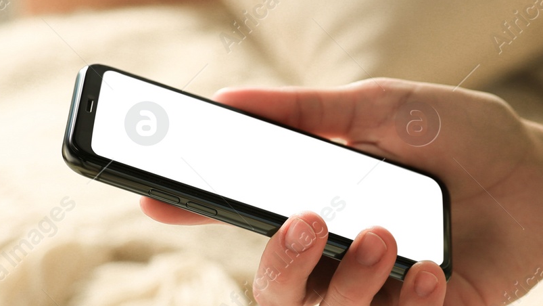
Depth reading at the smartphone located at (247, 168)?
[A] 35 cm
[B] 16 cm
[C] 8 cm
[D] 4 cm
[A] 35 cm

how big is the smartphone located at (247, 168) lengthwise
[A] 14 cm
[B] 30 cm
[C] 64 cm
[A] 14 cm

